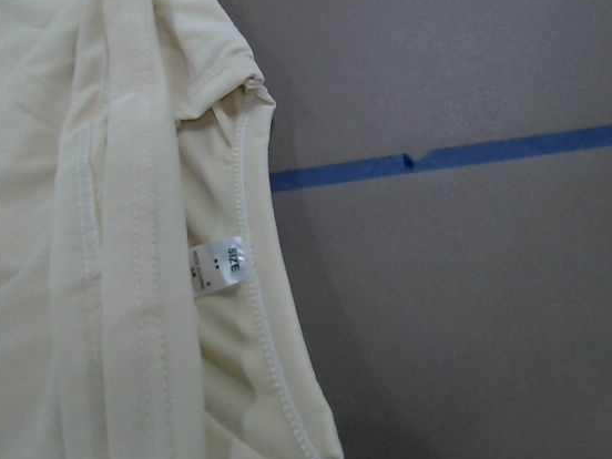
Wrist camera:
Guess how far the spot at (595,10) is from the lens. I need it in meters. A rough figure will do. about 0.24 meters
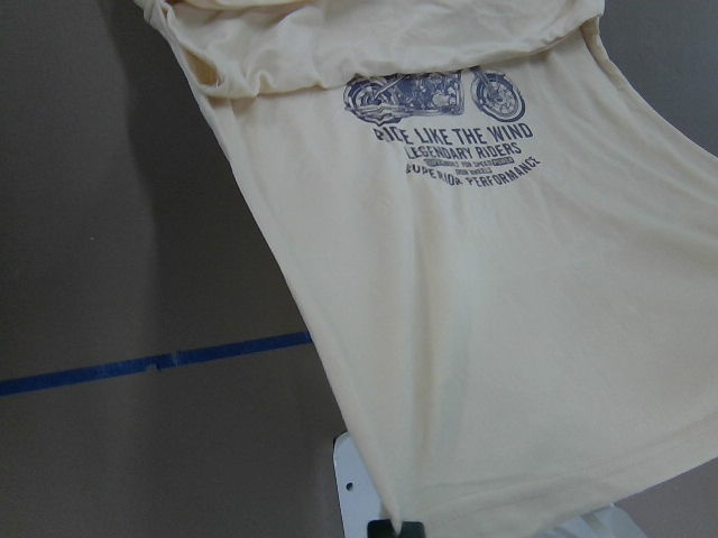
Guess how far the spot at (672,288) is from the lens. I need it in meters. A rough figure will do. about 0.39 meters
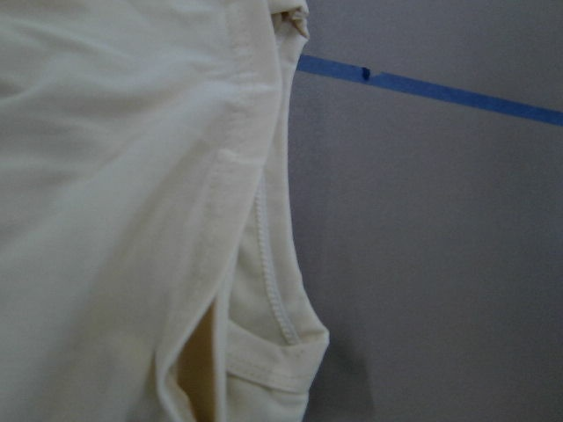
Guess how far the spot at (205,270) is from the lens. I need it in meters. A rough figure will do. about 0.15 meters
